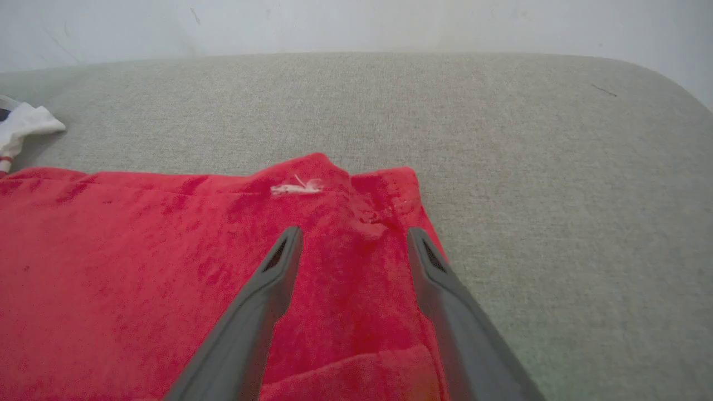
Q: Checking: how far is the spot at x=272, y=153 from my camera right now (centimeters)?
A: 17.4 centimeters from the camera.
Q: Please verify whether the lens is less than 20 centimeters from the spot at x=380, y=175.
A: yes
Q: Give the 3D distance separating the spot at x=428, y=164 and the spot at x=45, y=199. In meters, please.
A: They're about 0.224 meters apart.
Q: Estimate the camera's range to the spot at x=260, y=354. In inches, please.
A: Approximately 2.7 inches.
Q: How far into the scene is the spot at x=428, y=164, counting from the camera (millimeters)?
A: The depth is 164 millimeters.
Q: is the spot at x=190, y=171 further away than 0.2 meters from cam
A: no
